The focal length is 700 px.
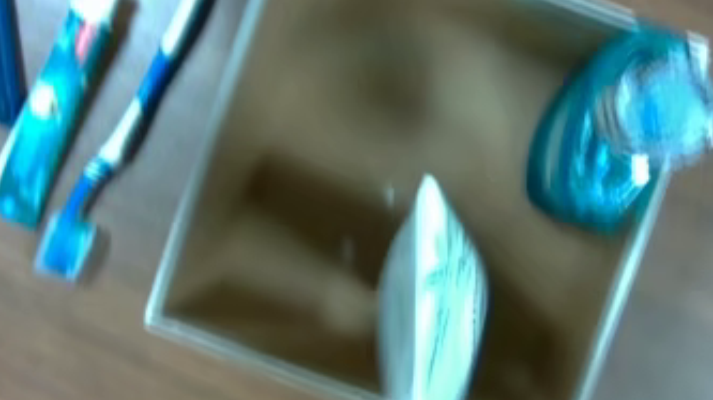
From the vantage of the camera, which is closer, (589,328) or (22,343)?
(589,328)

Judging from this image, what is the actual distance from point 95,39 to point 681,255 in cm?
34.3

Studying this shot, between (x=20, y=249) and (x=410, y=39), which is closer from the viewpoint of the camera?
(x=410, y=39)

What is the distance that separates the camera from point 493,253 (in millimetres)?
382

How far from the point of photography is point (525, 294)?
14.98 inches

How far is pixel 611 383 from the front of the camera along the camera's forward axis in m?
0.378

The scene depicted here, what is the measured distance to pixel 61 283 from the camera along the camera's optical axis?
41.3 cm

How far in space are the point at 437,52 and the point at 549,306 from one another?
0.155m

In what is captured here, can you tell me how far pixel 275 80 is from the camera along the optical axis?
39.4cm

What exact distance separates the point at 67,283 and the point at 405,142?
210 millimetres

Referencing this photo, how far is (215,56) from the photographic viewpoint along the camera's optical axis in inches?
15.69

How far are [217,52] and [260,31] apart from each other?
0.027m

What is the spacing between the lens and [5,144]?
1.358 ft

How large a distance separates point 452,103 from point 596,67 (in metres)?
0.134

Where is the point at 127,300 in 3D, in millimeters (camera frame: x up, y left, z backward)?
(-57, 129, -409)

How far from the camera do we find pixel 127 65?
0.405m

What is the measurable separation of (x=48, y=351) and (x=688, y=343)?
364 mm

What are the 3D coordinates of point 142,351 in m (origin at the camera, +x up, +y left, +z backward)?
(-0.087, 0.121, -0.410)

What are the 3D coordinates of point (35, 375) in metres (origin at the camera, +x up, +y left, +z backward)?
(-0.101, 0.183, -0.417)

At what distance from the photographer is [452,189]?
0.384 metres
